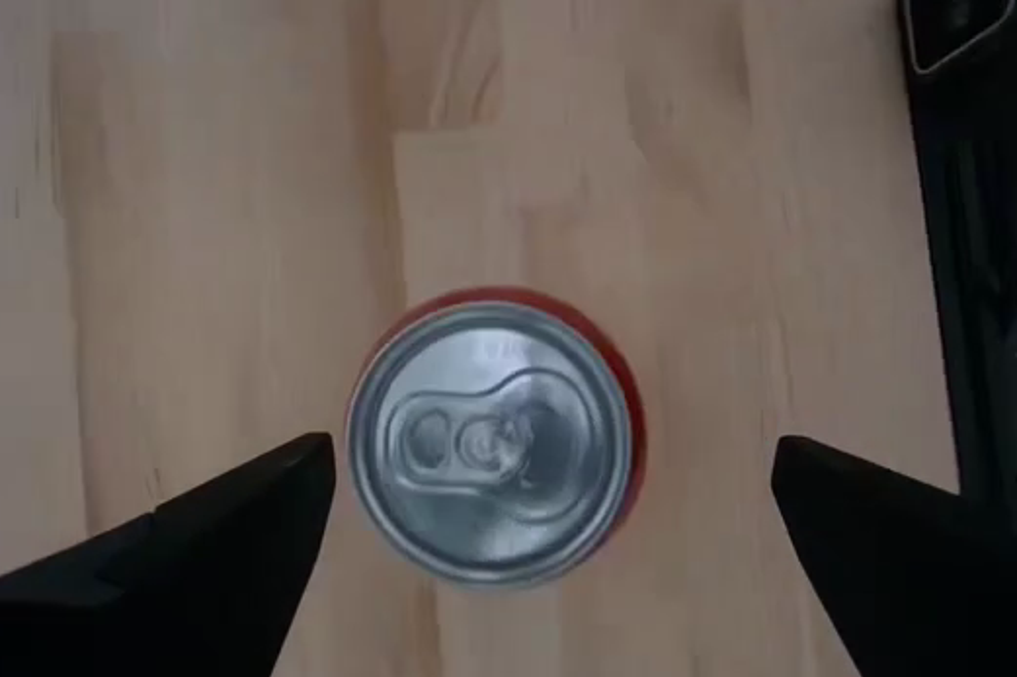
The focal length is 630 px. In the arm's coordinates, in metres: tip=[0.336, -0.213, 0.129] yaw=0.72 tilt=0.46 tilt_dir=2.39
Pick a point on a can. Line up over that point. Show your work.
Can: at (496, 439)
Going straight down, the gripper lands at: (560, 464)
Error right in the image ≈ -0.012 m
Error up in the image ≈ 0.005 m
Image right, in the arm's axes = (cos(yaw), sin(yaw)) = (cos(0.72), sin(0.72)) = (0.752, 0.659)
Image up, in the arm's axes = (-sin(yaw), cos(yaw)) = (-0.659, 0.752)
Move = error right · image right + error up · image up = -0.012 · (0.752, 0.659) + 0.005 · (-0.659, 0.752) = (-0.012, -0.004) m
Target = tip + move = (0.336, -0.213) + (-0.012, -0.004) = (0.324, -0.217) m
Distance to move = √((-0.012)² + (-0.004)²) = 0.013 m
Lined up to begin with (within 0.02 m)? 0.013 < 0.02, so yes
